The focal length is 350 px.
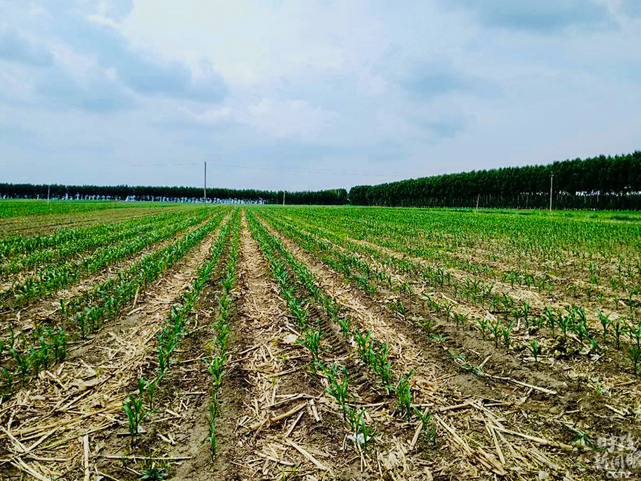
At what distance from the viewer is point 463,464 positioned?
2718mm

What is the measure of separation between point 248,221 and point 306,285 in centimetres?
2295

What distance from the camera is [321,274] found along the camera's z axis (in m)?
9.09

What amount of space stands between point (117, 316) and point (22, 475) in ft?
11.5

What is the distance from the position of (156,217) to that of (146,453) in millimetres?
32532

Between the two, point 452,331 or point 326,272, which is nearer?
point 452,331

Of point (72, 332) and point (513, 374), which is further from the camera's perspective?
point (72, 332)

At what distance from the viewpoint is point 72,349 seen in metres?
4.65

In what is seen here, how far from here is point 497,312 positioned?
19.4ft

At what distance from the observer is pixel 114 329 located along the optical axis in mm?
5378

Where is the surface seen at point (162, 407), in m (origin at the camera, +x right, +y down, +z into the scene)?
(-1.56, 1.65, 3.44)

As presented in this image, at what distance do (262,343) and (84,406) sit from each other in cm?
214

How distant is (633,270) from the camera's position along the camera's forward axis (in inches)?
343

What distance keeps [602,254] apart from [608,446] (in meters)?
10.6

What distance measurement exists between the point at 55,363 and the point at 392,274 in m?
7.04

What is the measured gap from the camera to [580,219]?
29182mm

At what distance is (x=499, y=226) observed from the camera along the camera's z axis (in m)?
22.0

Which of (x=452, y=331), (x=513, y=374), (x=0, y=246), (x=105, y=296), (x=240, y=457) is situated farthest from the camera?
(x=0, y=246)

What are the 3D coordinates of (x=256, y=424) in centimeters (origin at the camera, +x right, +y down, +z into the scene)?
(-59, 170, 323)

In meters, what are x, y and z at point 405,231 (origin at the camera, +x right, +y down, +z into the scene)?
(4.90, -0.54, 19.84)

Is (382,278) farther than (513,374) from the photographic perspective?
Yes

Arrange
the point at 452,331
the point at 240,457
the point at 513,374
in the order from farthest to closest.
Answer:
the point at 452,331 → the point at 513,374 → the point at 240,457

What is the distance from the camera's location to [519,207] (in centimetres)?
5689
